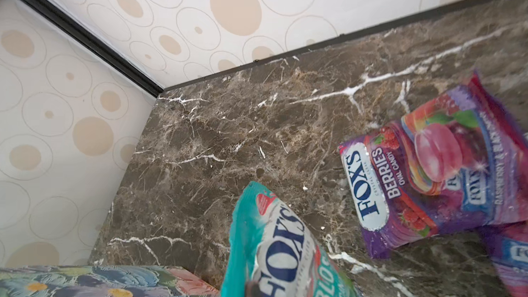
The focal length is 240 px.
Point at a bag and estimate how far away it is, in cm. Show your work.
Location: (448, 172)
Opposite edges: (434, 99), (471, 227)
Size in the image = √((471 − 434)² + (227 − 99)²) = 133 px
True size ≈ 11.7 cm
Depth = focal length × true size ÷ size in the image = 240 × 11.7 ÷ 133 = 21.1 cm
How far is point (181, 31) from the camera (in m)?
0.55
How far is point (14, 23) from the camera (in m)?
0.56
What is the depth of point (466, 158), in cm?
19.9
